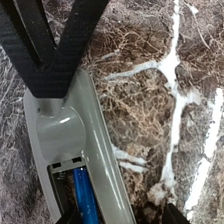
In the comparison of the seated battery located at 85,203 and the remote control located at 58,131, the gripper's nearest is the seated battery.
